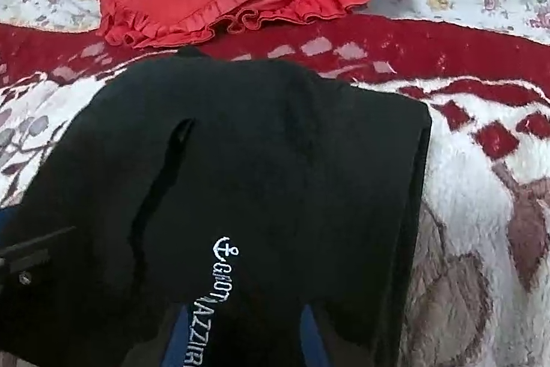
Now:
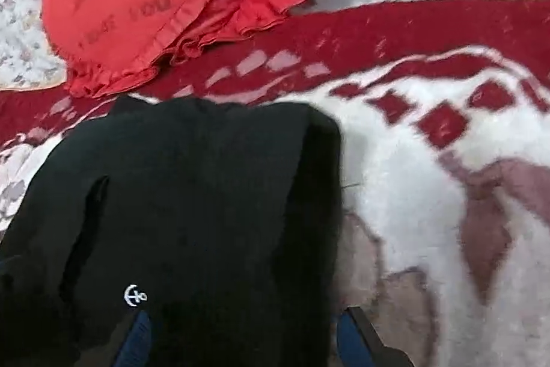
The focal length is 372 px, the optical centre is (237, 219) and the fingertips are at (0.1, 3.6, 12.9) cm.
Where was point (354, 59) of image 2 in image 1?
[418, 66]
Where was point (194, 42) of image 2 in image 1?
[254, 15]
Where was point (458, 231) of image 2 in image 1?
[507, 230]
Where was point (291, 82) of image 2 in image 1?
[361, 73]
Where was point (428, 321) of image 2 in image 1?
[481, 300]
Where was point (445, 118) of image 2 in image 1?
[498, 135]
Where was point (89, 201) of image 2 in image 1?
[173, 140]
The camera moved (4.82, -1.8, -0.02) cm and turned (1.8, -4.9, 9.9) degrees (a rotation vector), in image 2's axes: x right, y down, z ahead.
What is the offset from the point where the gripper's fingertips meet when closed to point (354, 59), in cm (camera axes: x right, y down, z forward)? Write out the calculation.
In image 1: (418, 66)
Lens distortion: too large to triangulate
Depth by eye ≈ 20.6 cm
Right of the camera ≈ 7.2 cm
Down from the camera ≈ -9.9 cm
From the fingertips = (right, down, depth) - fingertips = (7.2, -9.9, 20.6) - (0.1, 3.6, 12.9) = (7.1, -13.5, 7.7) cm
Between the fingers? no
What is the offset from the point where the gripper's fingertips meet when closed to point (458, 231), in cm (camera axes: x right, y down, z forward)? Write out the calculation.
In image 1: (507, 230)
Lens distortion: too large to triangulate
Depth by eye ≈ 12.6 cm
Right of the camera ≈ 8.6 cm
Down from the camera ≈ 0.5 cm
From the fingertips = (right, down, depth) - fingertips = (8.6, 0.5, 12.6) - (0.1, 3.6, 12.9) = (8.5, -3.1, -0.3) cm
Between the fingers? no
